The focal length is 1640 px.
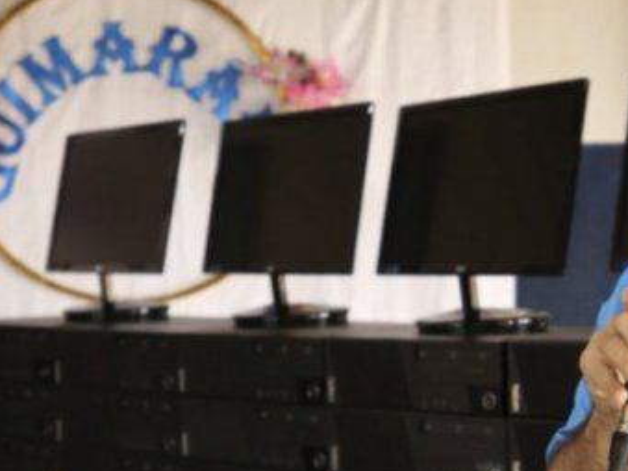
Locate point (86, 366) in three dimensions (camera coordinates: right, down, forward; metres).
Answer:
(-0.48, 0.27, 3.44)

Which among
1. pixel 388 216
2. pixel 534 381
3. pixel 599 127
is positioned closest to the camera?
pixel 534 381

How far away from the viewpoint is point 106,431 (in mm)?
3395

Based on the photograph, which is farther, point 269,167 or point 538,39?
point 538,39

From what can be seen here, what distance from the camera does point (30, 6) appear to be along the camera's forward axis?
17.2ft

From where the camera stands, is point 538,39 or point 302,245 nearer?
point 302,245

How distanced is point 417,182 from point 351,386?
0.42 m

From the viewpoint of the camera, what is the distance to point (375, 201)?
513 cm

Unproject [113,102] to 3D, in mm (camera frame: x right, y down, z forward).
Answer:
(-641, -425, 5273)

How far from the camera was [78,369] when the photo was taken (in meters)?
3.46

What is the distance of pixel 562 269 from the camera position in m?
2.66

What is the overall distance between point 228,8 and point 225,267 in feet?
6.45

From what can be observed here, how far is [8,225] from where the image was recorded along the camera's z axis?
527 centimetres

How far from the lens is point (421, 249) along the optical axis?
9.74 feet

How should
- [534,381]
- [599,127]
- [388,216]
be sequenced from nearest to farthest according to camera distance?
[534,381] < [388,216] < [599,127]

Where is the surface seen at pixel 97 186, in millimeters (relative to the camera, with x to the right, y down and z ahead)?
(-526, -119, 3987)

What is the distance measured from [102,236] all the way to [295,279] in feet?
4.56

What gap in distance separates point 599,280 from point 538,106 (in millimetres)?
2112

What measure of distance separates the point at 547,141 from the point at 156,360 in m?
0.97

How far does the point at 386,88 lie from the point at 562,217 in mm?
2602

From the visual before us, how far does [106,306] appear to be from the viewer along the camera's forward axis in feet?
12.6

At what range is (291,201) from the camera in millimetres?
3294

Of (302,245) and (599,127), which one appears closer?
(302,245)
